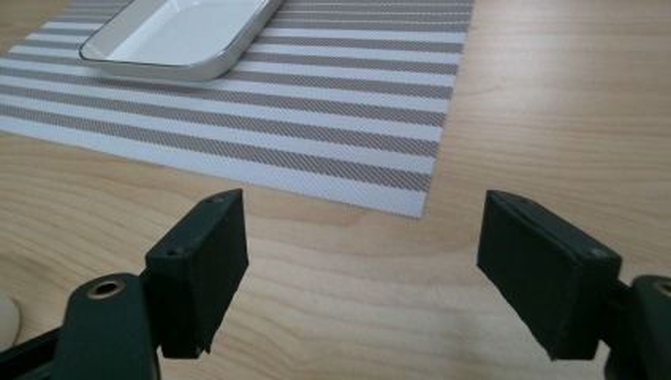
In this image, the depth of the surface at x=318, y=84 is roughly 23.2 cm.
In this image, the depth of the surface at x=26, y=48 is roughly 35.6 cm.
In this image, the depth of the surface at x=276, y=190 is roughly 18.6 cm.
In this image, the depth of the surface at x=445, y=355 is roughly 12.7 cm.
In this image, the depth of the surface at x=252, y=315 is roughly 14.9 cm.
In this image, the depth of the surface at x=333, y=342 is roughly 13.7 cm.
